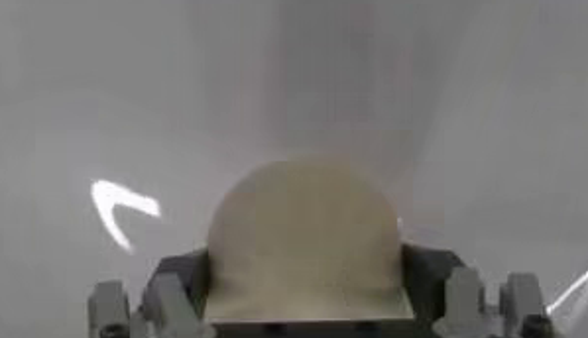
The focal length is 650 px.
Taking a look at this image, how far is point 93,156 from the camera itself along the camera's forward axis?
10.49 inches

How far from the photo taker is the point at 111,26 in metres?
0.26

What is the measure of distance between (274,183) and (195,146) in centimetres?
5.3

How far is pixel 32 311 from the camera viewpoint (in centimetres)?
26.3

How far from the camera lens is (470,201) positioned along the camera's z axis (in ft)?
0.91

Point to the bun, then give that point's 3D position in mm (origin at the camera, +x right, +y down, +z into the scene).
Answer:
(305,242), at (4, 25, 228)

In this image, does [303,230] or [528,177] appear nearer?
[303,230]

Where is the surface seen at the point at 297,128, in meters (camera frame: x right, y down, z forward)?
(0.002, -0.017, 0.271)

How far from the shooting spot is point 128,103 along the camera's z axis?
0.870 ft

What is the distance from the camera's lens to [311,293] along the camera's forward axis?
22.3cm

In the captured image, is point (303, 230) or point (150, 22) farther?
point (150, 22)

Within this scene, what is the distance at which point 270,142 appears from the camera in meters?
0.27

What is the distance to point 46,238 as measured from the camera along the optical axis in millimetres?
266

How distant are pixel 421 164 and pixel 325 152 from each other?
0.135ft

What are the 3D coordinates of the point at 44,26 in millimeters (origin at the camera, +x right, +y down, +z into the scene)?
(-101, -57, 257)

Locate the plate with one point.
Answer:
[54, 50]

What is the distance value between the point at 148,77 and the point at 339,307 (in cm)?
12.0

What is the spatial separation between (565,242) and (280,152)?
12.7 cm
